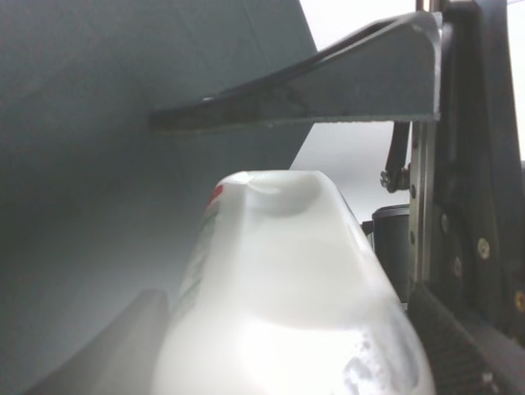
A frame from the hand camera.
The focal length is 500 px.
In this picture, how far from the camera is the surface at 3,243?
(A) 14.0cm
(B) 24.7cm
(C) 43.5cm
B
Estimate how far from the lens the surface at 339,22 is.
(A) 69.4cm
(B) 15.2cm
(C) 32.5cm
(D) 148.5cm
A
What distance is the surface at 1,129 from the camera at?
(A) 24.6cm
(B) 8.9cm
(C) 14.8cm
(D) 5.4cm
A
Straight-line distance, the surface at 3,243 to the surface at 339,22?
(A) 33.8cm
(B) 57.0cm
B
